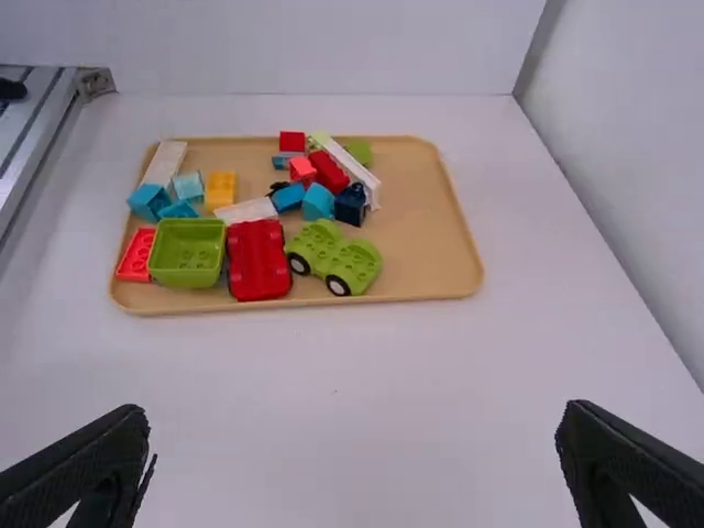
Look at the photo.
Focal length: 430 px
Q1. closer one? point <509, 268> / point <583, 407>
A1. point <583, 407>

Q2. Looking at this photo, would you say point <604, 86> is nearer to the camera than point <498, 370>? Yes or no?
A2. No.

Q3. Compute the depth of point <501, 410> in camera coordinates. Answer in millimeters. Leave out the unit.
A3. 380

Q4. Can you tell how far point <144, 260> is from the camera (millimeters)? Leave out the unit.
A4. 430

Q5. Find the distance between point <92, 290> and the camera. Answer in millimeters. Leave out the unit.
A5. 421

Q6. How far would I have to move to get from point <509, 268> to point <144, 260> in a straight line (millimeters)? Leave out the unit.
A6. 389

